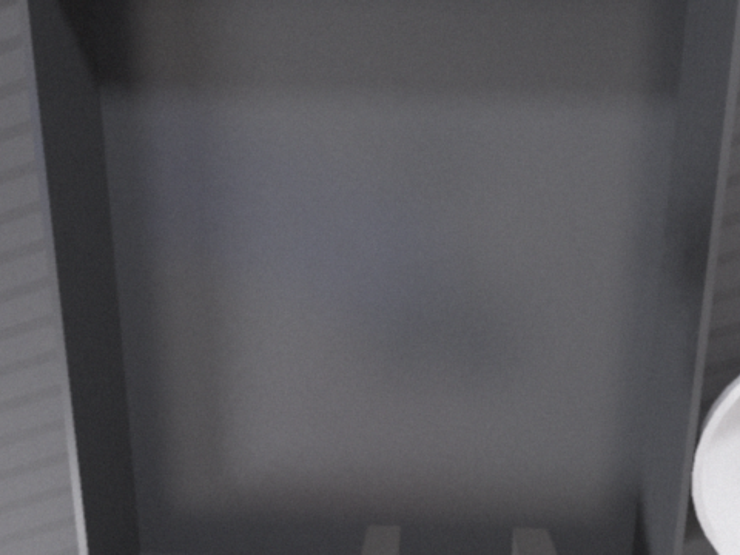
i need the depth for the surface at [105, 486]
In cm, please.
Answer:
21.0 cm
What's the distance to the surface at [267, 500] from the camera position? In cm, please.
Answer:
22.6 cm
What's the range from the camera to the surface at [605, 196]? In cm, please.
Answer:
19.1 cm
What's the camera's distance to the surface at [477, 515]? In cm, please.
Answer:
21.9 cm
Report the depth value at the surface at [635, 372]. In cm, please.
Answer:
20.2 cm
